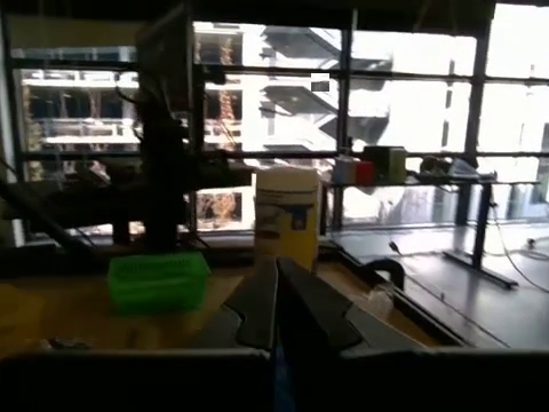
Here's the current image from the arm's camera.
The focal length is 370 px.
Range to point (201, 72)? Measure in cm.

Close to 132.7 cm.

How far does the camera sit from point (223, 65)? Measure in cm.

Maybe 340.1 cm.

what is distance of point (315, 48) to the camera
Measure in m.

3.549 m.

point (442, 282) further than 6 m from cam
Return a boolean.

False

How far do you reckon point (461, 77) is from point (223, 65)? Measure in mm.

Roughly 2429 mm.

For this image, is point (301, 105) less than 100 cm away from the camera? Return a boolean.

False

